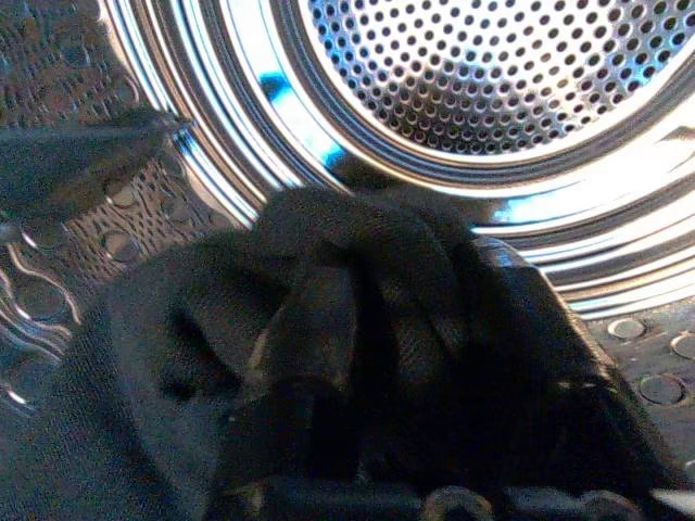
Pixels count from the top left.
What's the depth of the spot at (x=541, y=104) in this frame? I need it in millimetres. Digits only.
Answer: 381
The spot at (x=475, y=114) — depth? I need it in millimetres. Digits only.
Answer: 400
Quick one: depth of the spot at (x=214, y=223)? I need it in millimetres. Digits only.
Answer: 400
The spot at (x=637, y=86) further away than the spot at (x=96, y=436)?
Answer: Yes.
What's the range from the camera to the spot at (x=464, y=178)? I need it in millimetres. Digits only.
Answer: 420
Find the depth of the spot at (x=302, y=123). I need it in millimetres. Digits only.
Answer: 420
